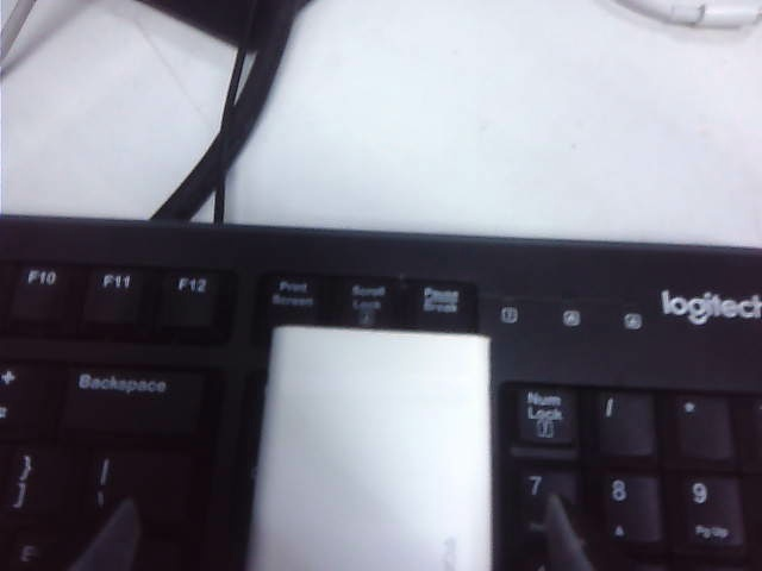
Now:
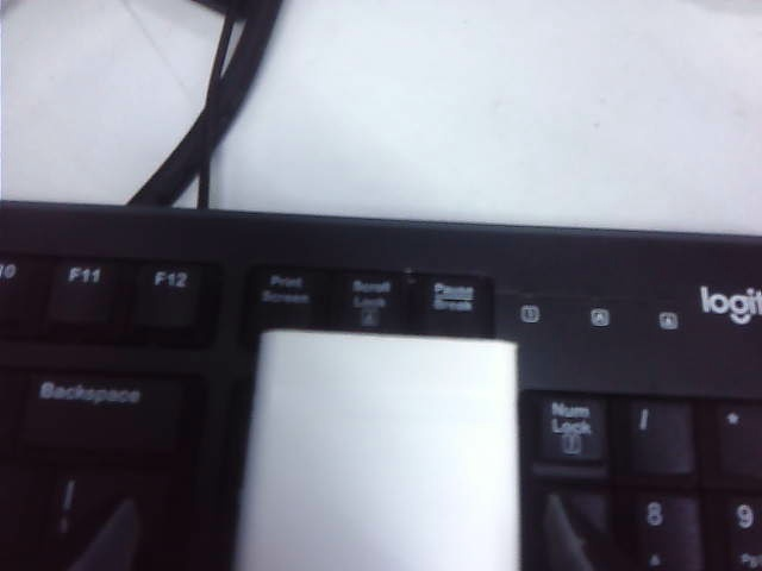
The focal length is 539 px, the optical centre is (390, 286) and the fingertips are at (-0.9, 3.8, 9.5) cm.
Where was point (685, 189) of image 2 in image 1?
[654, 204]
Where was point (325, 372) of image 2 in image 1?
[327, 361]
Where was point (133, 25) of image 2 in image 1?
[154, 56]
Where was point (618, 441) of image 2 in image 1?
[587, 427]
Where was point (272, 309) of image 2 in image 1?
[281, 311]
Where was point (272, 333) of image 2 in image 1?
[282, 328]
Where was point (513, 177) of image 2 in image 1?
[498, 194]
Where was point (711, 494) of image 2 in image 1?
[669, 473]
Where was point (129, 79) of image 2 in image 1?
[150, 105]
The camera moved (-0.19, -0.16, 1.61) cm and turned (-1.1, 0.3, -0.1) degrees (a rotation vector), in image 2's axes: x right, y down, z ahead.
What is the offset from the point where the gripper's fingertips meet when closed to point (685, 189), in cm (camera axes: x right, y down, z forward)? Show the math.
Match in image 1: (654, 204)
Lens distortion: small
With the camera's turn undone = (654, 204) rotated by (1.1, -0.3, 0.1) degrees = (651, 194)
Disparity in x = 651 - 685 = -34 px
Pixels from centre = 651 - 390 = 261 px
Depth = (focal length * move right - pixels from centre * move ahead) / disparity = (539 * (-0.19) - 261 * 1.61) / (-34) = (-102.41 - 420.21) / (-34) = -522.62 / (-34) = 15.4 cm
Right of the camera = (x - centre x) * depth / focal length = (685 - 390) * 15.4 / 539 = 8.4 cm
Down from the camera = (y - centre y) * depth / focal length = (189 - 286) * 15.4 / 539 = -2.8 cm
Offset = (right, down, depth) - fingertips = (8.4, -2.8, 15.4) - (-0.9, 3.8, 9.5) = (9.3, -6.6, 5.9) cm
If I closed now, would that point be between the fingertips? no
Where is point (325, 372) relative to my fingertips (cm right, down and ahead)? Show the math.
Match in image 1: (327, 361)
Lens distortion: small
With the camera's turn undone = (327, 361) rotated by (1.1, -0.3, 0.1) degrees = (324, 350)
Disparity in y = 350 - 372 = -22 px
Pixels from centre = 350 - 286 = 64 px
Depth = (focal length * move down - pixels from centre * move ahead) / disparity = (539 * (-0.16) - 64 * 1.61) / (-22) = (-86.24 - 103.04) / (-22) = -189.28 / (-22) = 8.6 cm
Right of the camera = (x - centre x) * depth / focal length = (325 - 390) * 8.6 / 539 = -1.0 cm
Down from the camera = (y - centre y) * depth / focal length = (372 - 286) * 8.6 / 539 = 1.4 cm
Offset = (right, down, depth) - fingertips = (-1.0, 1.4, 8.6) - (-0.9, 3.8, 9.5) = (-0.1, -2.4, -0.9) cm
If I closed now, would that point be between the fingertips? no
